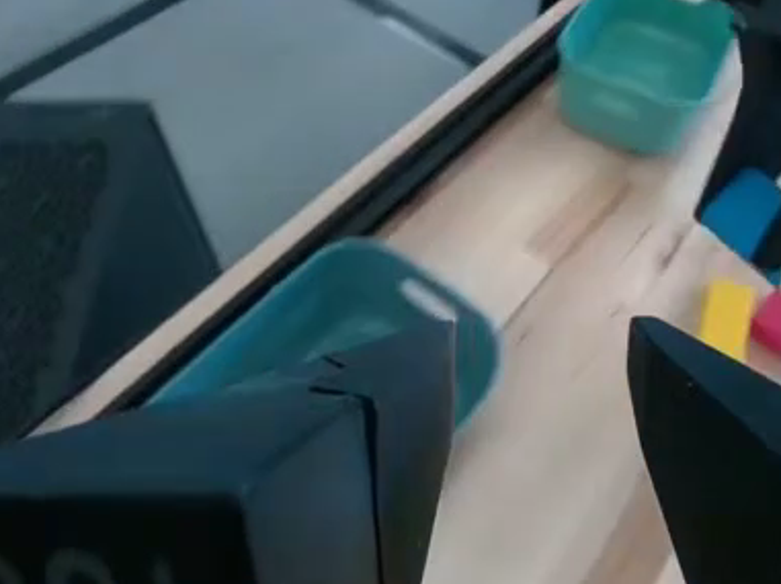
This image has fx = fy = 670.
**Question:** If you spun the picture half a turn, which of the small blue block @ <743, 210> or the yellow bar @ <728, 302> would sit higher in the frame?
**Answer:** the yellow bar

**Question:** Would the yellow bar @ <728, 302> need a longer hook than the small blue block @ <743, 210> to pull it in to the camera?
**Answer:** yes

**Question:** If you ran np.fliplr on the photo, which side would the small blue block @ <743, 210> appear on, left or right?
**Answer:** left

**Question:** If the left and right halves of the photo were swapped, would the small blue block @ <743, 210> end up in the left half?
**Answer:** yes

